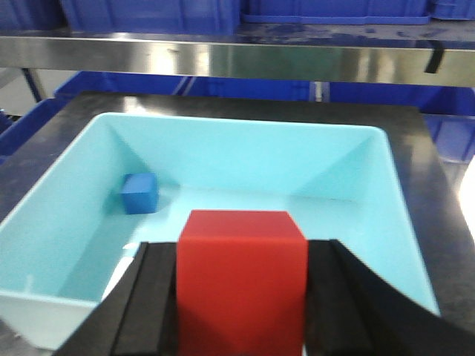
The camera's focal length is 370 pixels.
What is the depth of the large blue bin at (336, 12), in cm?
69.6
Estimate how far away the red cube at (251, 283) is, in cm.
9.2
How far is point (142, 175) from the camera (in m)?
0.430
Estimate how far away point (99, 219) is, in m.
0.407
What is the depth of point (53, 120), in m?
0.614
